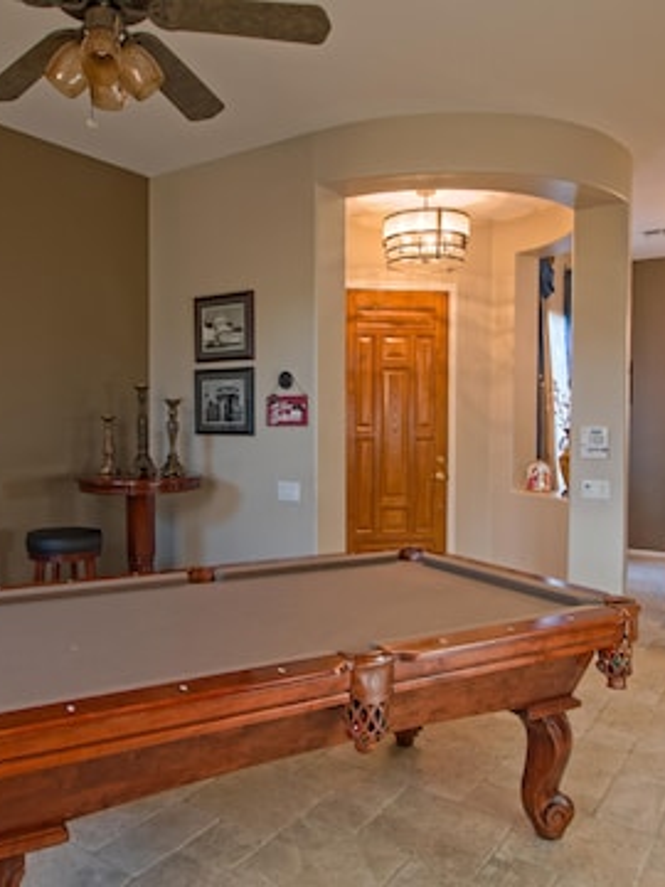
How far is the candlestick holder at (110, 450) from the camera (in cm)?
431.2
